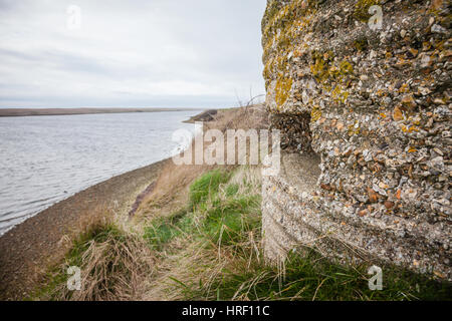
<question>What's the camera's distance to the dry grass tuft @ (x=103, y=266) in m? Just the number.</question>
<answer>1.79</answer>
